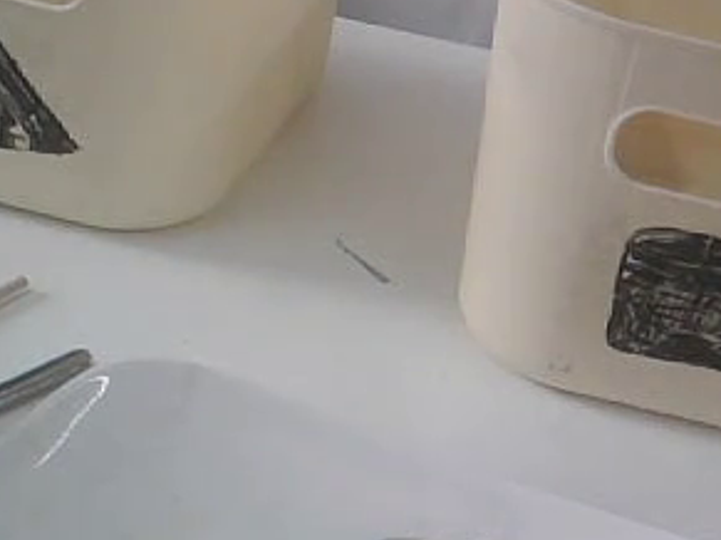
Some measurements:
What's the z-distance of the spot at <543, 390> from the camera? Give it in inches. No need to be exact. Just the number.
18
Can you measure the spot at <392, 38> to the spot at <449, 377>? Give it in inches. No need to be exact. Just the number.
13
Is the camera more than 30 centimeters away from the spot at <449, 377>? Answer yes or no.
yes
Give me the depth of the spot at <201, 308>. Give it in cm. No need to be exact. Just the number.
48
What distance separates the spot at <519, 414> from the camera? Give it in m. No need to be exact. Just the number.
0.45
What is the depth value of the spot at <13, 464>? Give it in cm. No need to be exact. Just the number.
38
